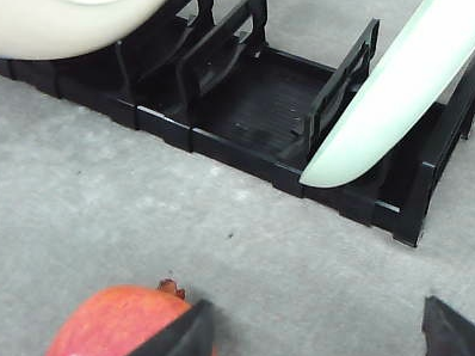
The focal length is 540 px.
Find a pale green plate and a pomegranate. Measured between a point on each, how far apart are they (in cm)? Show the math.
Pale green plate: pixel (429, 57), depth ≈ 22.8 cm
Pomegranate: pixel (116, 337), depth ≈ 23.4 cm
Gap in the image plane ≈ 17.9 cm
Depth gap = 23.4 - 22.8 = 0.6 cm
Straight-line distance = sqrt(gap in the image plane^2 + depth gap^2) = sqrt(17.9^2 + 0.6^2) = 17.9 cm
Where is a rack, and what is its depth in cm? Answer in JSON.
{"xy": [250, 92], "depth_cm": 42.3}
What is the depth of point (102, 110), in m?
0.412
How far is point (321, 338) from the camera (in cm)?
30.8
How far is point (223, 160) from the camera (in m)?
0.383
